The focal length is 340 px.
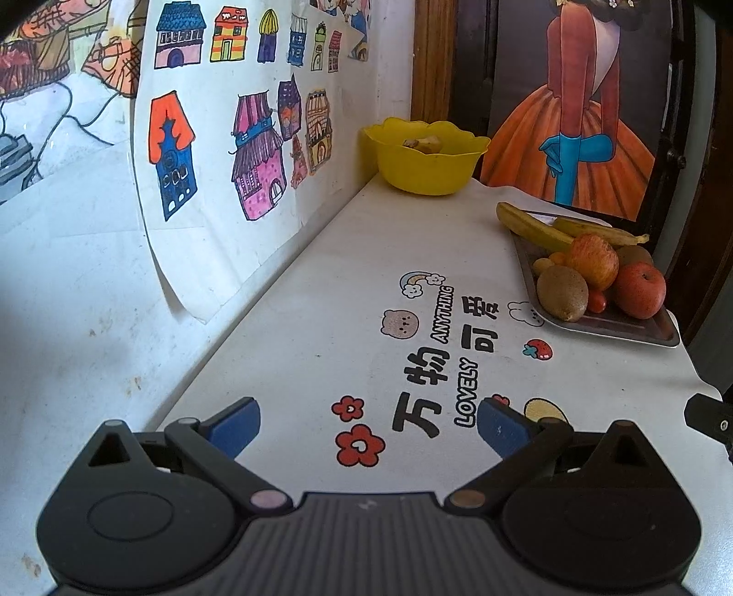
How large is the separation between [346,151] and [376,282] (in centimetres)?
25.6

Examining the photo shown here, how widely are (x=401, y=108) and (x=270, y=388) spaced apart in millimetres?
618

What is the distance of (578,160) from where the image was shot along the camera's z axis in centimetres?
77.8

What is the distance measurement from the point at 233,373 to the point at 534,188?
0.955 meters

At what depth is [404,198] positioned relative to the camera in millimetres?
544

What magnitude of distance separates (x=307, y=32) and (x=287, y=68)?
76 millimetres

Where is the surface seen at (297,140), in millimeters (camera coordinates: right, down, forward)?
(-77, -190, 323)

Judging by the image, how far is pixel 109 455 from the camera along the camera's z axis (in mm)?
69

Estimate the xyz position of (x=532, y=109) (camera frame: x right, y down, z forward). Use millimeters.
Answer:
(443, -564, 713)

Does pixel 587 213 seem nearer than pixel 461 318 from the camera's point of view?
No

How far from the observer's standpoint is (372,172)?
0.633m

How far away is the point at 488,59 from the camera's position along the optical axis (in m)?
0.646

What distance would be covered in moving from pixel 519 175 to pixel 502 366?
0.804 metres

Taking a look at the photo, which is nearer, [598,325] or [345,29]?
[598,325]

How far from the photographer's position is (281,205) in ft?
1.030

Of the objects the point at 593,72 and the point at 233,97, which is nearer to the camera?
the point at 233,97

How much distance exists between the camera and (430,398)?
23.7cm

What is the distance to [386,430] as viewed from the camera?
0.216 m

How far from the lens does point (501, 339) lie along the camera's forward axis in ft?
0.941

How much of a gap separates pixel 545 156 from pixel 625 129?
0.308 m

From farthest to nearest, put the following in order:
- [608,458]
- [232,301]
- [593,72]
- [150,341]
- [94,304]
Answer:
[593,72] → [232,301] → [150,341] → [94,304] → [608,458]

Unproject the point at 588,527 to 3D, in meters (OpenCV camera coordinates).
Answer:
(0.040, 0.038, 0.043)

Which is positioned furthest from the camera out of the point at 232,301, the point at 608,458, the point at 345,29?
the point at 345,29
